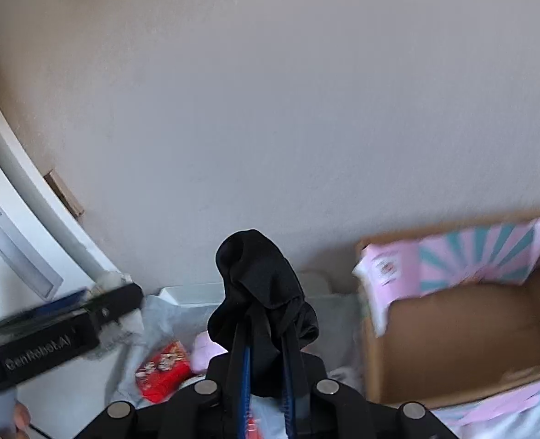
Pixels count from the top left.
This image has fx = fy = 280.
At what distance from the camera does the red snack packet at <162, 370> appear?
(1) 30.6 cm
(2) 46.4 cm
(1)
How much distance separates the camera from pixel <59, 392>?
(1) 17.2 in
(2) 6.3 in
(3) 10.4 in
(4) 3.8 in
(3)
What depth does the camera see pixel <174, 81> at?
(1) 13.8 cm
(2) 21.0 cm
(2)
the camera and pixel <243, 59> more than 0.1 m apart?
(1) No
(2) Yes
(2)
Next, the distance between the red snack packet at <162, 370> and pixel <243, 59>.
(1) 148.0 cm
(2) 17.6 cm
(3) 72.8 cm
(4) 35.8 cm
(4)
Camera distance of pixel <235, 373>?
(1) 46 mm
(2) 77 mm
(2)
